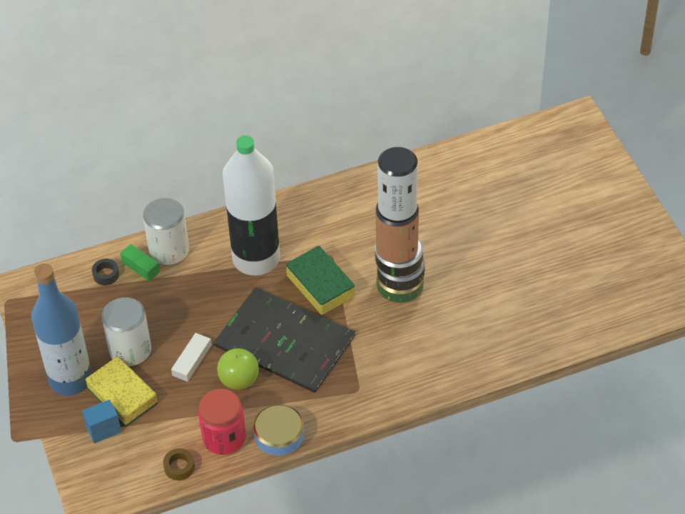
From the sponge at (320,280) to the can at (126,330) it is 0.37 m.
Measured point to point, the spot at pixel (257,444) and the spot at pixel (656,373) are 1.36 m apart.
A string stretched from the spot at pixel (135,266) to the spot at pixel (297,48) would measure 0.54 m.
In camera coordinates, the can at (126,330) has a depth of 2.97 m.
